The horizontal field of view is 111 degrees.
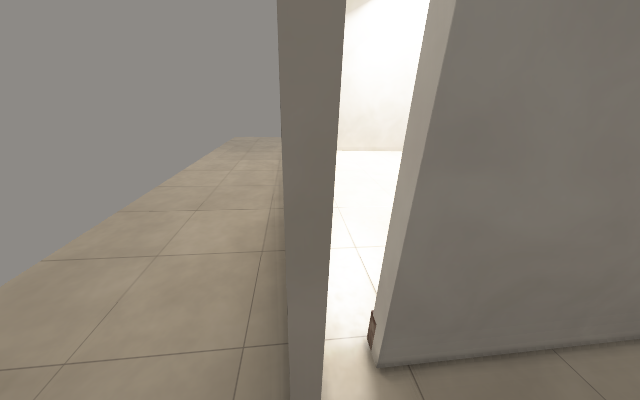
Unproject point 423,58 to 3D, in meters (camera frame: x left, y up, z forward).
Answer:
(-0.186, 0.254, 0.403)

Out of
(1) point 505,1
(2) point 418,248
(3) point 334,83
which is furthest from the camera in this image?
(2) point 418,248

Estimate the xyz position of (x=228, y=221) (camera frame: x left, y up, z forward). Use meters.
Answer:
(0.584, -0.137, 1.432)

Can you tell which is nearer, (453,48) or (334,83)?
(334,83)

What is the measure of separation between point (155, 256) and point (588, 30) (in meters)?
1.536

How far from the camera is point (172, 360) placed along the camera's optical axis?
0.666 m

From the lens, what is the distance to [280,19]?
22.7cm

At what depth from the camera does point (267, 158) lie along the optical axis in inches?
118.57

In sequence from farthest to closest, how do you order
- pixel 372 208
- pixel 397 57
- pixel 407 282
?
pixel 397 57 → pixel 372 208 → pixel 407 282

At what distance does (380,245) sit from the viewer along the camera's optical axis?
4.085ft

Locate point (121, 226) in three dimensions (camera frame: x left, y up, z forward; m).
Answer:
(1.180, -0.158, 1.334)

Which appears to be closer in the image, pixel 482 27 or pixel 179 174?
pixel 482 27

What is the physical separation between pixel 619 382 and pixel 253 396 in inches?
41.26

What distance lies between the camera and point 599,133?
0.436m

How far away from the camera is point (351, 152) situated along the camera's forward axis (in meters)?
3.567

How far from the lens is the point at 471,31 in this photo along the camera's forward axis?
340 mm

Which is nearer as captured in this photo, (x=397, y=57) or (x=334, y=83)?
(x=334, y=83)

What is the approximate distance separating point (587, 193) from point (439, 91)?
0.441 metres

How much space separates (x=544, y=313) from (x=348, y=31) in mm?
3521

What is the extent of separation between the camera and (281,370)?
2.137ft

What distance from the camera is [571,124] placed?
16.59 inches

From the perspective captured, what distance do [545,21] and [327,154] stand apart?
406 millimetres

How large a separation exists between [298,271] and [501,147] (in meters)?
0.438
